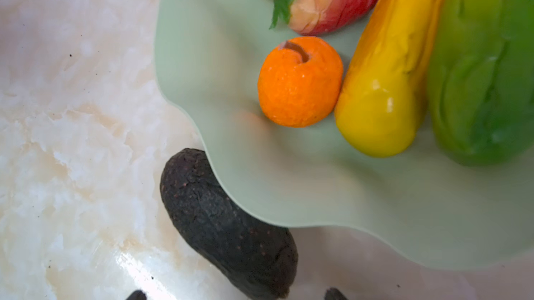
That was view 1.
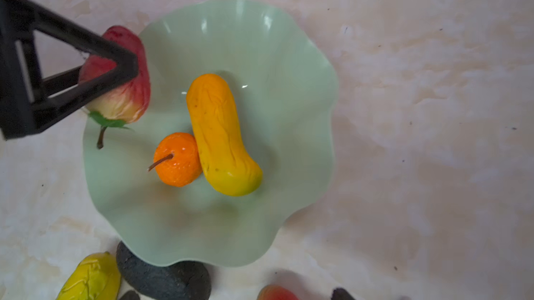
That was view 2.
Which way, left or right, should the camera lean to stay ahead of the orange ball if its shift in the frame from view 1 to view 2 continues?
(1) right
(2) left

2

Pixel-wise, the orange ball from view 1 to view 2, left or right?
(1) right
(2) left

2

